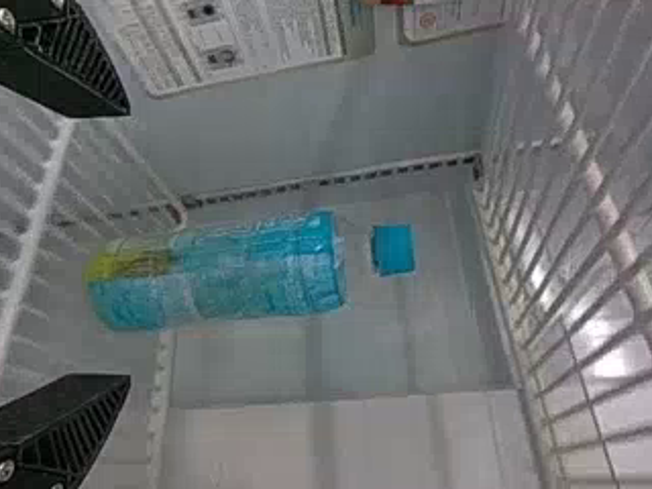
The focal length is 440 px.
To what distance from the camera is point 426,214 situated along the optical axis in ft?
1.36

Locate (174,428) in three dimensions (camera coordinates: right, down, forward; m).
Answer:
(-0.121, 0.147, 0.344)

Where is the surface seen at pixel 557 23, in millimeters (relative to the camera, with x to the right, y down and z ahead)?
(105, -101, 209)

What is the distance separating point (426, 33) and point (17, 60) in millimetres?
240

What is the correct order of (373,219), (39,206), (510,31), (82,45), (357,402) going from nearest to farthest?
(82,45), (39,206), (510,31), (357,402), (373,219)

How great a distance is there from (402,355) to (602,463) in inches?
6.21

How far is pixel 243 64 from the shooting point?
0.29m

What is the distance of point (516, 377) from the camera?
0.33 metres

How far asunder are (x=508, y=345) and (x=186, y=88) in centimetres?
30.5

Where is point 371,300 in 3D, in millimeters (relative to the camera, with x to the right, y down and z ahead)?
(39, 49, 392)

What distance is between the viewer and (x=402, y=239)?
25.9cm

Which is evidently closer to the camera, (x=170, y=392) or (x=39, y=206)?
(x=39, y=206)

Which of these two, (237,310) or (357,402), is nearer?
(237,310)

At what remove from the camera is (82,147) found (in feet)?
0.94

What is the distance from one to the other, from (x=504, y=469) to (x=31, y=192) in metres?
0.34

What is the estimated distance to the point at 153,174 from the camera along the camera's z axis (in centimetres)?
37.7

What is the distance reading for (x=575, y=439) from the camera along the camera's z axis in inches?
10.15

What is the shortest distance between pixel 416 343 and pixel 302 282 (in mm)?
162

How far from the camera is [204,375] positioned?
1.256 ft

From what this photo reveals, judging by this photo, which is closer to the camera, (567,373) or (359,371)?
(567,373)

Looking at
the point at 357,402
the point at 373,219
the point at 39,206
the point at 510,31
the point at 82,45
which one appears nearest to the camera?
the point at 82,45

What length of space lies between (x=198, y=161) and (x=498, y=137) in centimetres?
23.9

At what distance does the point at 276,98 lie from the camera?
32.3cm
